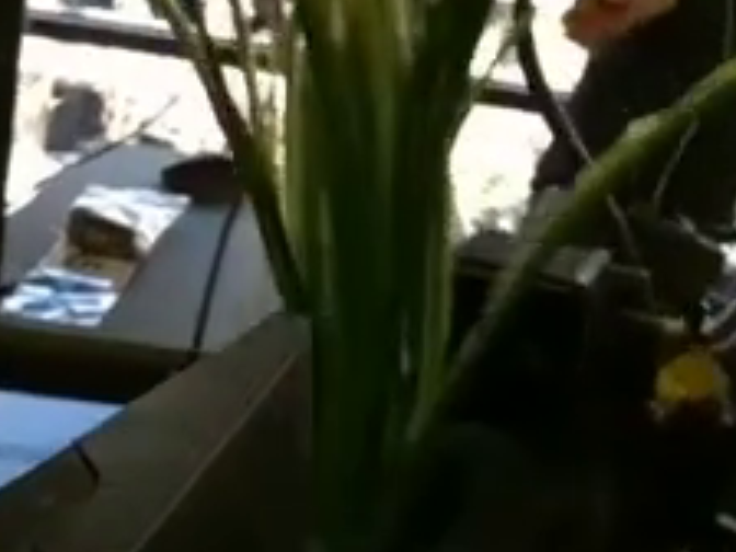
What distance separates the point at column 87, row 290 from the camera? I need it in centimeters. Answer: ~83.7 cm.
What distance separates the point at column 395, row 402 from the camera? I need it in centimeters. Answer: ~17.6 cm.
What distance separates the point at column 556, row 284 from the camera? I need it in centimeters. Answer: ~27.5 cm.
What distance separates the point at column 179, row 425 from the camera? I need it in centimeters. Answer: ~7.7 cm.
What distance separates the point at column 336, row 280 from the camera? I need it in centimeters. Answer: ~17.0 cm.
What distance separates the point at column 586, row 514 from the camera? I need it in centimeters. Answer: ~23.3 cm.
